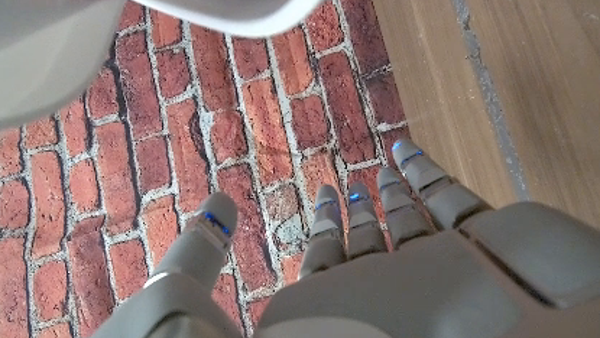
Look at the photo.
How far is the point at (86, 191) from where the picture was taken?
58.5 cm
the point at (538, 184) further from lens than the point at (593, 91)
Yep
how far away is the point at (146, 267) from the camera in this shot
54.2 cm
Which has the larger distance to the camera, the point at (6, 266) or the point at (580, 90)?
The point at (6, 266)
